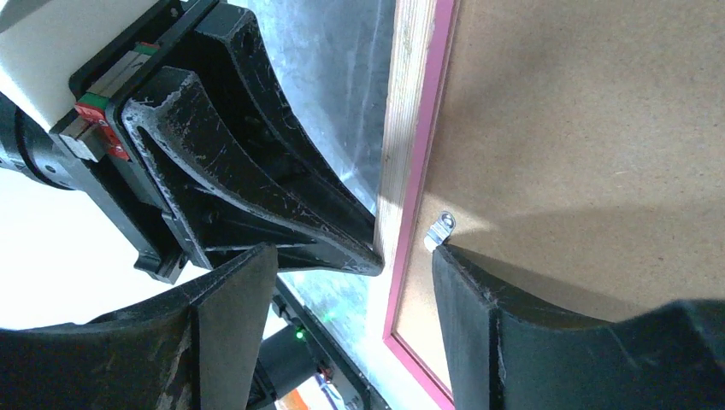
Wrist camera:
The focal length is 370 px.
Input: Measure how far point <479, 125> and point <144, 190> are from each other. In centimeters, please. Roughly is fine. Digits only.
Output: 11
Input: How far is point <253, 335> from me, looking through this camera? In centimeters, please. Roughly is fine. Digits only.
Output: 12
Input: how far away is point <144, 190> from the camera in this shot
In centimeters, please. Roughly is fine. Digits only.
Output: 13
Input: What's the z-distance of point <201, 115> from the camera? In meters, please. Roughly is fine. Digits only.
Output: 0.11
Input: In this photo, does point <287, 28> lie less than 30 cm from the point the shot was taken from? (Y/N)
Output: Y.
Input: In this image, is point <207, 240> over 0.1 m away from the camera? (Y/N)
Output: Y.
